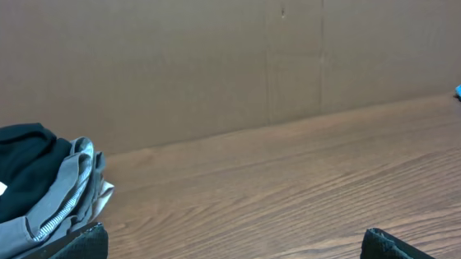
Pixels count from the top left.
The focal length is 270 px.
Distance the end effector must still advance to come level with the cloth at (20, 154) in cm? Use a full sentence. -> Along the gripper's pointing direction, the cloth at (20, 154) lies ahead of the fingertips by 23.8 cm.
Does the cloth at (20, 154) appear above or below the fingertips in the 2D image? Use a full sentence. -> In the 2D image, the cloth at (20, 154) is above the fingertips.
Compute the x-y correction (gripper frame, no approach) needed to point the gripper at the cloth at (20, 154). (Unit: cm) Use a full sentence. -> To center the cloth at (20, 154) on the tool axis, the gripper moves 28.6 cm to the left and 9.5 cm down.
